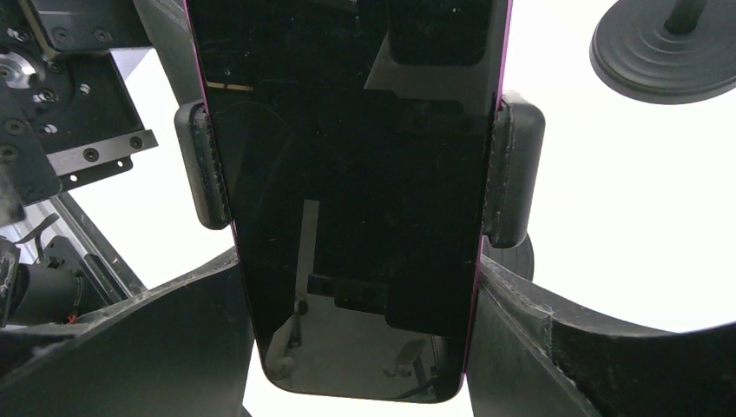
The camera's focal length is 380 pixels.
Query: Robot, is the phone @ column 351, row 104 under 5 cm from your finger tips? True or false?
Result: false
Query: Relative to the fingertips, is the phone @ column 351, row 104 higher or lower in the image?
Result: higher
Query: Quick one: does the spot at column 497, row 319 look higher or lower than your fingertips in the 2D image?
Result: lower
